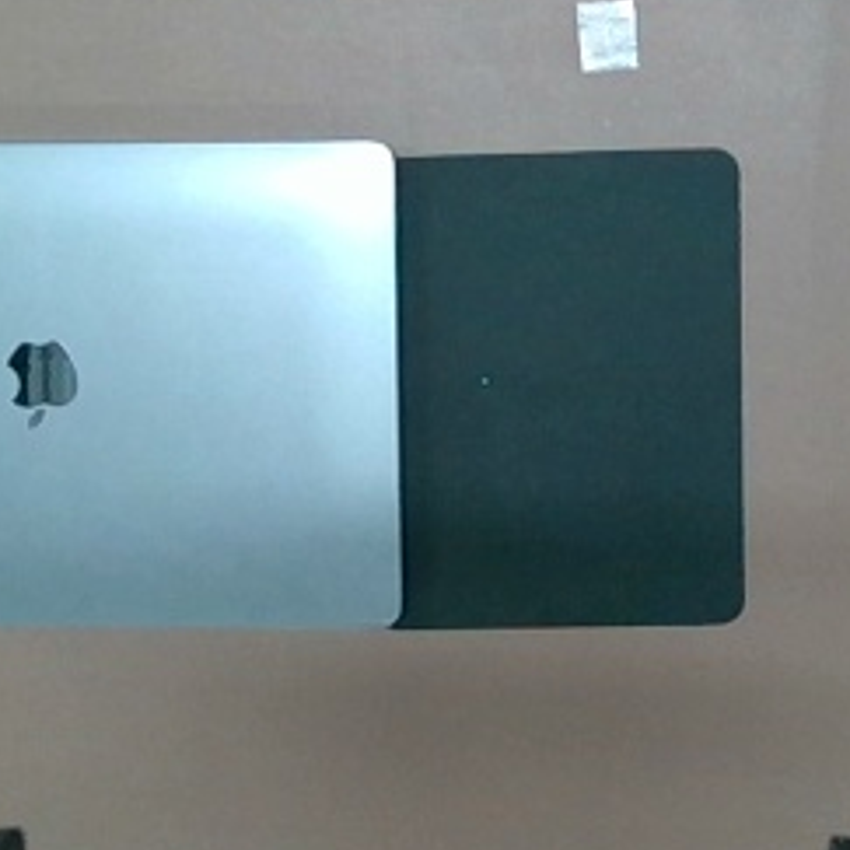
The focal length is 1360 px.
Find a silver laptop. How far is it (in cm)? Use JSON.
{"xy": [33, 383], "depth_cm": 58.3}
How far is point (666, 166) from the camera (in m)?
0.578
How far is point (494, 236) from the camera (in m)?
0.583
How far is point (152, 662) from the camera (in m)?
0.606
